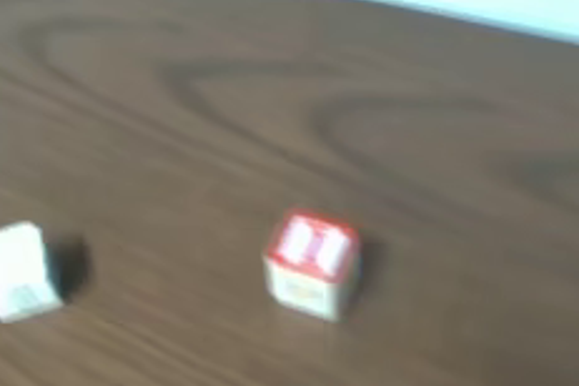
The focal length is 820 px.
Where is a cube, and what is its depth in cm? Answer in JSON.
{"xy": [312, 254], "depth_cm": 34.2}
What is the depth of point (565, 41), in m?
0.44
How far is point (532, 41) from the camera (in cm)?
44.4
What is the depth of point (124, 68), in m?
0.48
